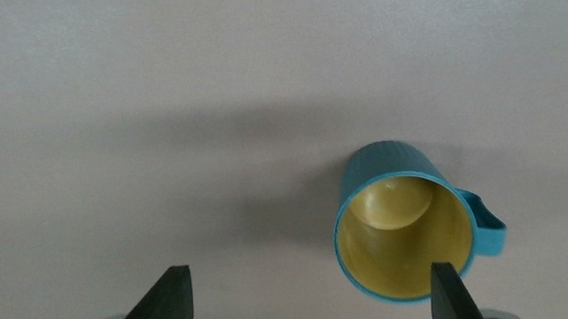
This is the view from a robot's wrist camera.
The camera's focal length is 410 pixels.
After rotating the image 180 degrees, is the handle on the right or left of the cup?
left
Which of the gripper's sides, right or left, faces away from the cup from the wrist camera's view?
left
Suppose the planner mirrors the frame horizontally. Which side, right or left, holds the handle?
left
